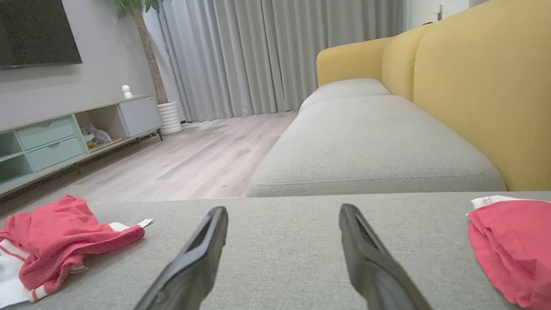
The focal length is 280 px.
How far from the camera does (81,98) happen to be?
265.1 cm

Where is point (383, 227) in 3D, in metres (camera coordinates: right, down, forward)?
(0.127, 0.085, 0.316)

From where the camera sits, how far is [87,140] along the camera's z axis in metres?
2.41

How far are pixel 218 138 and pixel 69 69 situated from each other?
4.691 feet

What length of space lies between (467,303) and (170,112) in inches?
140.07

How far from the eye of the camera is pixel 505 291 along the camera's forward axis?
19.4 centimetres

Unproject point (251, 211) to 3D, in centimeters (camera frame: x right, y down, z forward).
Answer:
(-3.8, 8.7, 42.0)

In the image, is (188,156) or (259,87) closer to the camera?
(188,156)

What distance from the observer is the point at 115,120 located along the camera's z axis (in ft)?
8.73

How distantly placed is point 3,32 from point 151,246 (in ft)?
8.56

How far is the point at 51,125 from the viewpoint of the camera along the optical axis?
2015 mm

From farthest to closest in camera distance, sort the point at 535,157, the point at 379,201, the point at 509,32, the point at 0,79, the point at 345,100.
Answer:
the point at 0,79 > the point at 345,100 > the point at 509,32 > the point at 535,157 > the point at 379,201

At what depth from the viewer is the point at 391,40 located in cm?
237.3

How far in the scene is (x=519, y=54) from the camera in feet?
1.78

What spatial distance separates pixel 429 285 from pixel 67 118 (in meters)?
2.59

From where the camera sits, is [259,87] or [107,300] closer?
[107,300]

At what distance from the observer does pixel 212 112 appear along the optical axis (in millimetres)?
4127
